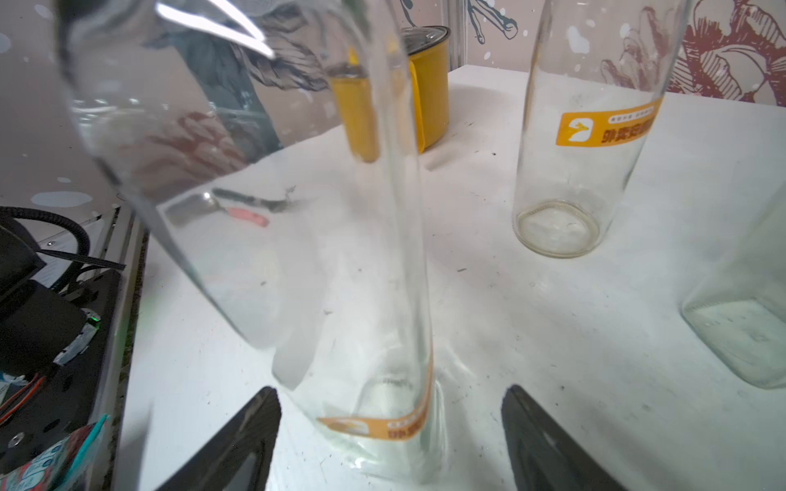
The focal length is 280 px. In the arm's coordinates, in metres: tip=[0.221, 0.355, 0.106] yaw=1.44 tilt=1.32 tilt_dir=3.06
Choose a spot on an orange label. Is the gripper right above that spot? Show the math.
Orange label: at (604, 128)
Going straight down, the gripper lands at: (423, 472)
Offset right in the image ≈ 0.126 m
Offset up in the image ≈ 0.122 m
Image right, in the arm's axes = (cos(yaw), sin(yaw)) = (cos(1.44), sin(1.44)) = (0.130, 0.991)
Image up, in the arm's axes = (-sin(yaw), cos(yaw)) = (-0.991, 0.130)
Move = offset right × image right + offset up × image up = 0.126 × (0.130, 0.991) + 0.122 × (-0.991, 0.130) = (-0.105, 0.141) m
New position = tip + move = (0.221, 0.355) + (-0.105, 0.141) = (0.116, 0.496) m
Distance to move = √((-0.105)² + 0.141²) = 0.176 m
Lined up (within 0.02 m)? 0.176 ≥ 0.02, so no
